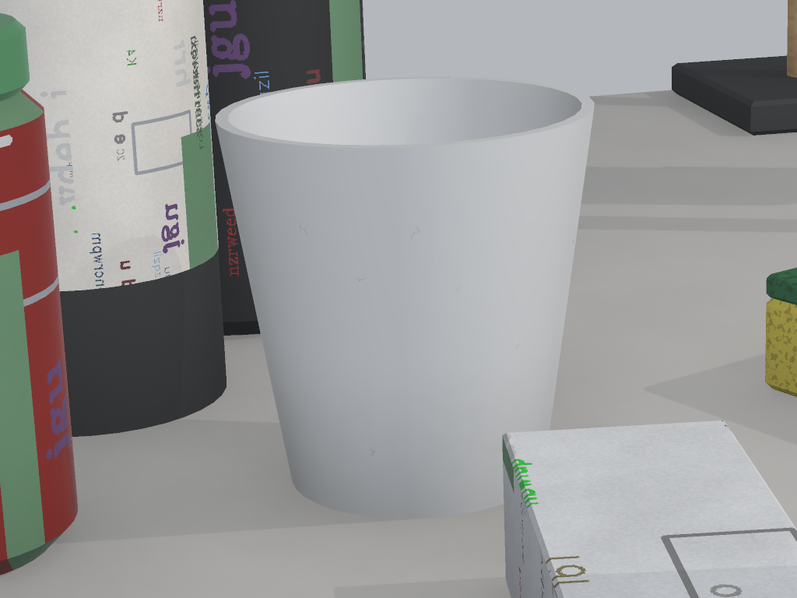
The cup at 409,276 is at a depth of 45.5 cm.
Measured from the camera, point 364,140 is 52.6 cm away.
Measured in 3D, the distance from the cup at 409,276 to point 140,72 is 11.2 cm.
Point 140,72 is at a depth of 52.6 cm.
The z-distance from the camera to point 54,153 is 52.3 cm.
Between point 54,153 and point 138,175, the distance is 2.3 cm.
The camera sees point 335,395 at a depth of 47.2 cm.
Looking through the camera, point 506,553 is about 43.8 cm away.
